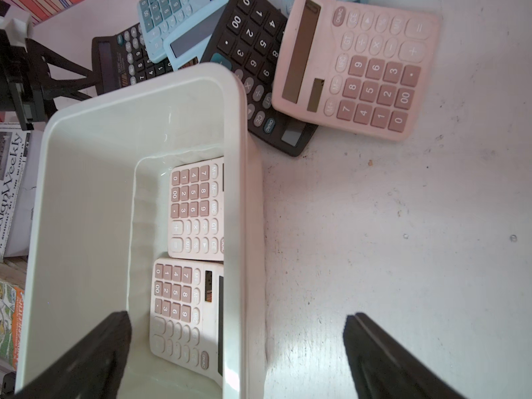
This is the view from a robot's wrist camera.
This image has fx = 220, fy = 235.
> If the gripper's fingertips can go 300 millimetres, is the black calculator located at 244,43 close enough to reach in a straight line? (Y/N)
Y
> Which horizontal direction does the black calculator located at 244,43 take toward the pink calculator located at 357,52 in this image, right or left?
right
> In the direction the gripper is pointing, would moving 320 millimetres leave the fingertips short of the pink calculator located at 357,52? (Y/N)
N
